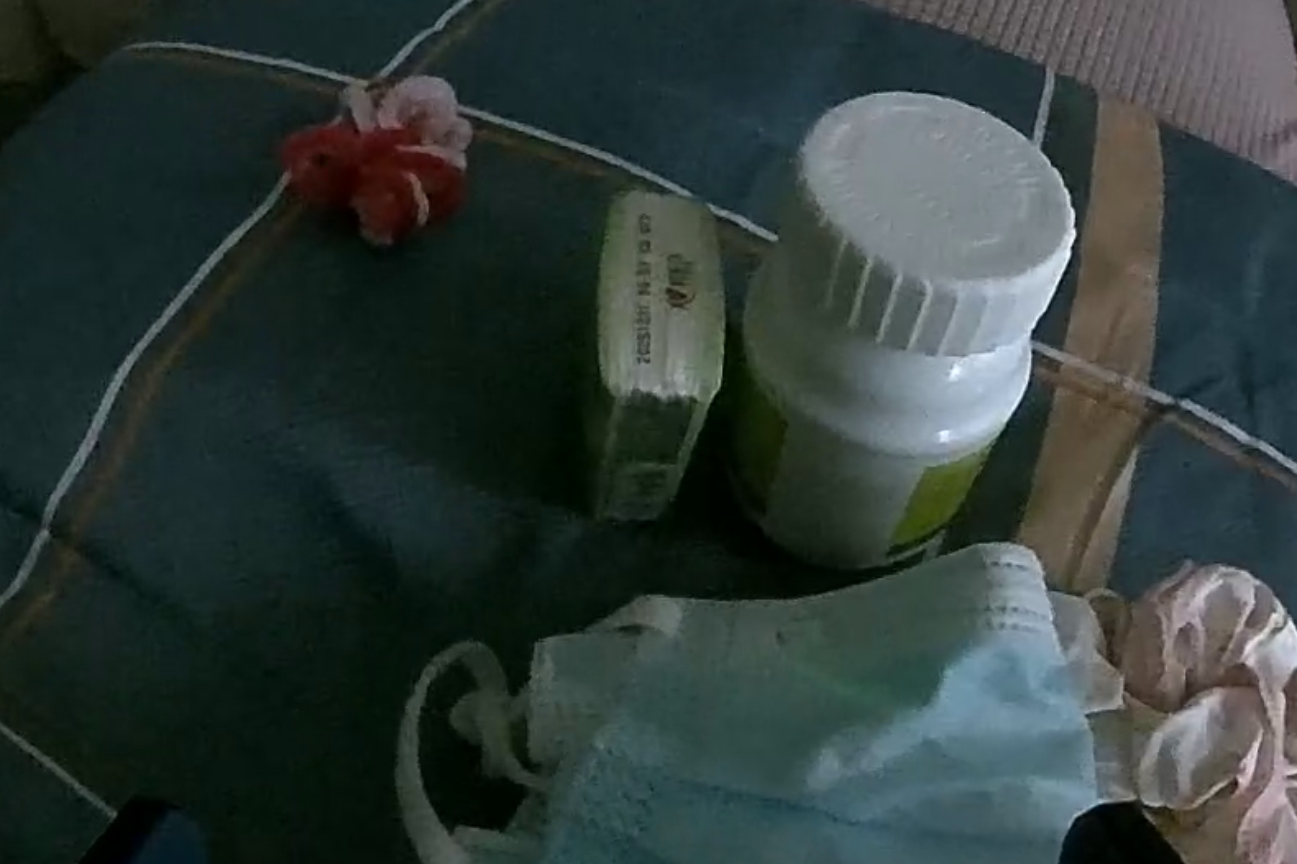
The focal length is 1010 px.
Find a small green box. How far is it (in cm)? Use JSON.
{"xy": [657, 347], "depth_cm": 17.9}
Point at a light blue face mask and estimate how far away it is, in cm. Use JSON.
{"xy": [797, 790], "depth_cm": 13.0}
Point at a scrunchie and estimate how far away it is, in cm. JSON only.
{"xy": [1223, 708], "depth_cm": 14.9}
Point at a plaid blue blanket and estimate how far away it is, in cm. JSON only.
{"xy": [107, 445], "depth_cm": 22.2}
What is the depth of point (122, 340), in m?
0.24
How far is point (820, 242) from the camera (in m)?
0.15
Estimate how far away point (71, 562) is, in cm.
20.9
